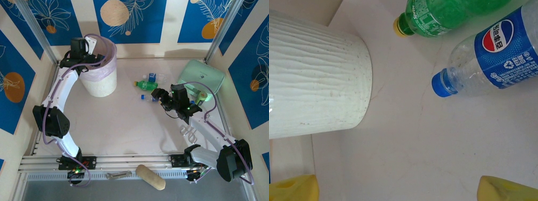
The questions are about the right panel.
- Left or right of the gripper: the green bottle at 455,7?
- right
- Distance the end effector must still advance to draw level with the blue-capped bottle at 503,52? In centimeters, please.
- 9.7 centimeters
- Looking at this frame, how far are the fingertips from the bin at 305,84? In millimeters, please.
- 289 millimeters
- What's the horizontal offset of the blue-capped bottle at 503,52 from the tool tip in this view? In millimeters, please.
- right by 82 millimeters
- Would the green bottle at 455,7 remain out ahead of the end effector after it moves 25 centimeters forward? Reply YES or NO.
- NO
